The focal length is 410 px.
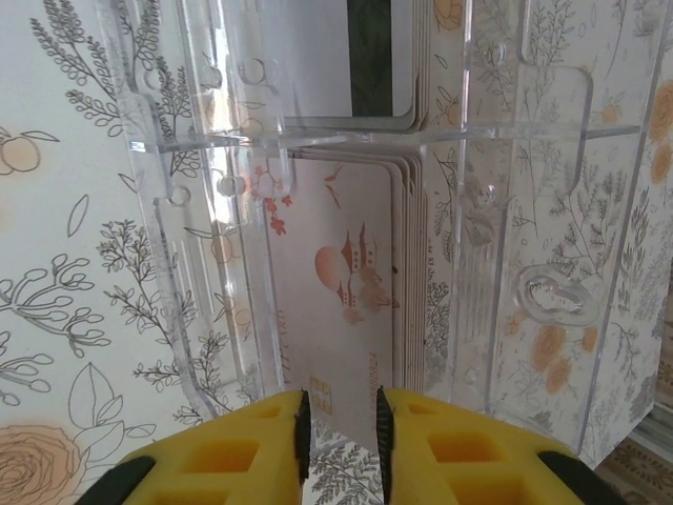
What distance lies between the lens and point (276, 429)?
72 millimetres

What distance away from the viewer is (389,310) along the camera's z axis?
0.332ft

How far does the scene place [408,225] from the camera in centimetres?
9.3

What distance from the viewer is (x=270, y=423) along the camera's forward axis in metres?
0.074

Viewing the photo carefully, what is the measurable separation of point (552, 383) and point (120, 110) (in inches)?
13.11

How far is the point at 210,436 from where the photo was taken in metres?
0.071

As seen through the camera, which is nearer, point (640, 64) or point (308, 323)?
point (308, 323)

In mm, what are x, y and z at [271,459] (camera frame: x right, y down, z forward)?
(-11, 32, 63)

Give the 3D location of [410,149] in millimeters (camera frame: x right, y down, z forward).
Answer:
(15, -22, 89)

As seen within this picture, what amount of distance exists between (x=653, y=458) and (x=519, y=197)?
1.493 feet

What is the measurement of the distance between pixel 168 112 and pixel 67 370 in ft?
0.305

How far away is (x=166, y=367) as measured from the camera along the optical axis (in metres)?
0.155

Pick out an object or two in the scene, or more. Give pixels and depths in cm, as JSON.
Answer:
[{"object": "wall", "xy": [347, 137], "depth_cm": 9.6}]

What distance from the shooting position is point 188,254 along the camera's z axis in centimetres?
14.7

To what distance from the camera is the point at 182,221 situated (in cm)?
14.2

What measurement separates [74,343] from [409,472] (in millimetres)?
124

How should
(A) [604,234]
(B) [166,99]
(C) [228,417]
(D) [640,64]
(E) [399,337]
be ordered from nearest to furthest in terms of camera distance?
1. (C) [228,417]
2. (E) [399,337]
3. (B) [166,99]
4. (D) [640,64]
5. (A) [604,234]

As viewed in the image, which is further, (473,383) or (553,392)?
(553,392)
